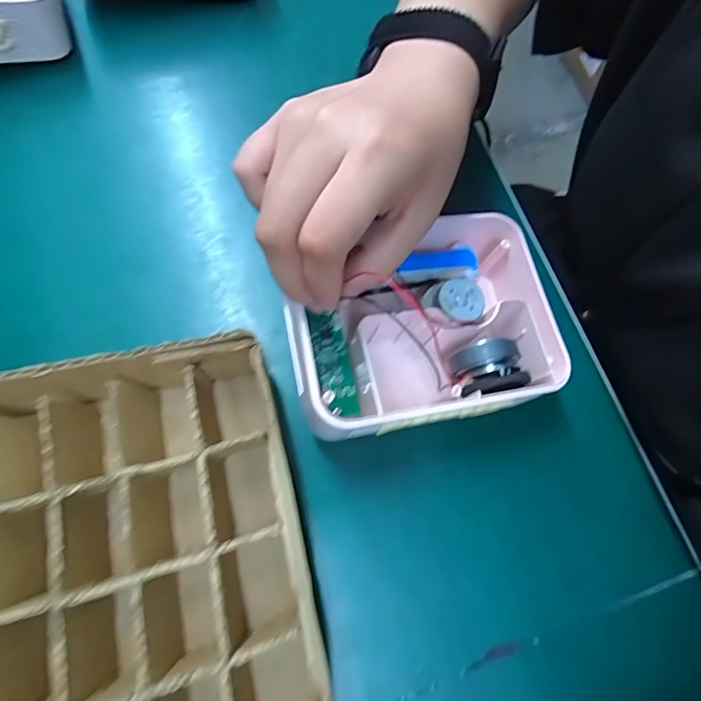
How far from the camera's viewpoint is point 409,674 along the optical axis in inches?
8.18

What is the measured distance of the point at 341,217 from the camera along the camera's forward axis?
154 mm

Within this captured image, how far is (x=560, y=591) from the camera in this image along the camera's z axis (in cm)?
22.9

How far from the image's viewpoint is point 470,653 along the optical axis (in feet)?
0.694

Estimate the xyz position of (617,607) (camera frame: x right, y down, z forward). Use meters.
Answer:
(0.134, 0.129, 0.225)

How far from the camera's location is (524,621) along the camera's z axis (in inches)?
8.65

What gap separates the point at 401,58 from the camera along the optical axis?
196 millimetres

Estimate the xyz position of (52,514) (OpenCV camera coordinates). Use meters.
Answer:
(-0.118, 0.065, 0.179)

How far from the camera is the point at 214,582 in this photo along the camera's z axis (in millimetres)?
176

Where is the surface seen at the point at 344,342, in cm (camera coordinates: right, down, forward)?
(-0.3, -0.4, 22.6)

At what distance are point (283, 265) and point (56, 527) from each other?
5.37 inches

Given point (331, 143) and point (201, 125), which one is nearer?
point (331, 143)

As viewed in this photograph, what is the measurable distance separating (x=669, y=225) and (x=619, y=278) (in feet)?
0.119

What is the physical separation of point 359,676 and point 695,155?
26.7 cm

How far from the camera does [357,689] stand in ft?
0.667

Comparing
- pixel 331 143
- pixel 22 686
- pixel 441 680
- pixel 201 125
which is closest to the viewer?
pixel 331 143

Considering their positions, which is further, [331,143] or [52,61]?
[52,61]

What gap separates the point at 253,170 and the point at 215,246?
0.095 meters

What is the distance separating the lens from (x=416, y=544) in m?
0.231

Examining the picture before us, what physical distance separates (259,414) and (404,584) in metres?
0.112

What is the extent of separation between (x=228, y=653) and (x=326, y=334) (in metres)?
0.137

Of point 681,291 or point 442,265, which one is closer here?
point 681,291

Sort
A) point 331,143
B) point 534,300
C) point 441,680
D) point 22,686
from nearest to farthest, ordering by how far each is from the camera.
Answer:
point 331,143 → point 22,686 → point 441,680 → point 534,300
